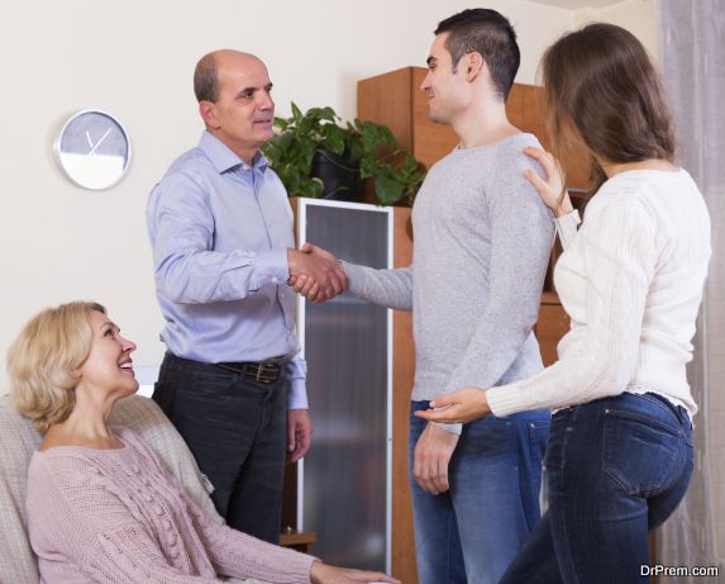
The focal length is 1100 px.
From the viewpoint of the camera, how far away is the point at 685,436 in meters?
1.66

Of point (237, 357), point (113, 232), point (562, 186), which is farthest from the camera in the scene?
point (113, 232)

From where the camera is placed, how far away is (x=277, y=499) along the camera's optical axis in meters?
2.71

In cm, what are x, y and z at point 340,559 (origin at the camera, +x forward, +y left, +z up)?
(415, 8, -100)

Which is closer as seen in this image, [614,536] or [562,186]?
[614,536]

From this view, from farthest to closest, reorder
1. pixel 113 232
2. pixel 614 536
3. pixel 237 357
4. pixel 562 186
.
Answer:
pixel 113 232
pixel 237 357
pixel 562 186
pixel 614 536

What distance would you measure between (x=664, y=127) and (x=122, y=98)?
111 inches

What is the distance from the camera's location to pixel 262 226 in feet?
8.83

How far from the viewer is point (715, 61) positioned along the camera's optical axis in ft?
14.8

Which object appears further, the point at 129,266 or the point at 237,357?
the point at 129,266

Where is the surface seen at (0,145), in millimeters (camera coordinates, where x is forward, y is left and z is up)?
(3874, 1272, 516)

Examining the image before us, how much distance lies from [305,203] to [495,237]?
6.76 feet

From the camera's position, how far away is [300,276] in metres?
2.41

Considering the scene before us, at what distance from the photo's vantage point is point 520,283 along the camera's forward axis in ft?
6.61

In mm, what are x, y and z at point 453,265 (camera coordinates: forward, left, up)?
(2131, -176, 51)

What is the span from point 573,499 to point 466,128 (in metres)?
0.88

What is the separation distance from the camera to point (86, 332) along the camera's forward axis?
227 centimetres

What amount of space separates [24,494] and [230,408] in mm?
532

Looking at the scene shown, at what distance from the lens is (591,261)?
1.63 metres

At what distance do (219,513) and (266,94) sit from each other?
3.35ft

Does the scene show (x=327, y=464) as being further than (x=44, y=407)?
Yes

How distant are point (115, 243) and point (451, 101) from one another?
2174mm

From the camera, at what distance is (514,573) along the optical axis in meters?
1.85
